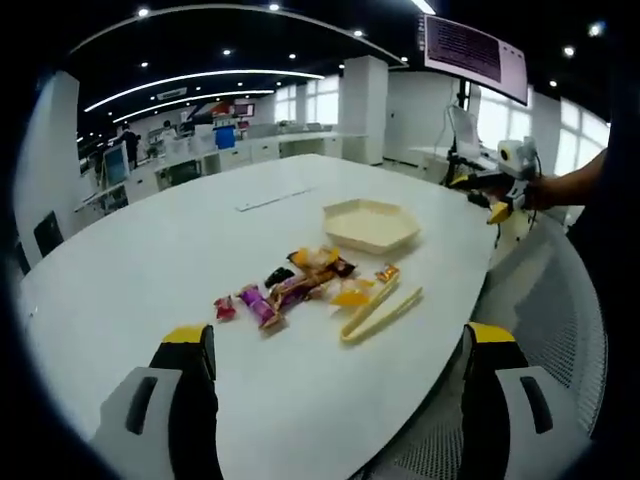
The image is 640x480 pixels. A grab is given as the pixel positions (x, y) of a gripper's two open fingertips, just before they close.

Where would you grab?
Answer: [[291, 274], [313, 307]]

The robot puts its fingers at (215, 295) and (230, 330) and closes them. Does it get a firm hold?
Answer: Yes

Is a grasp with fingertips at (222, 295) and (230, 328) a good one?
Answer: Yes

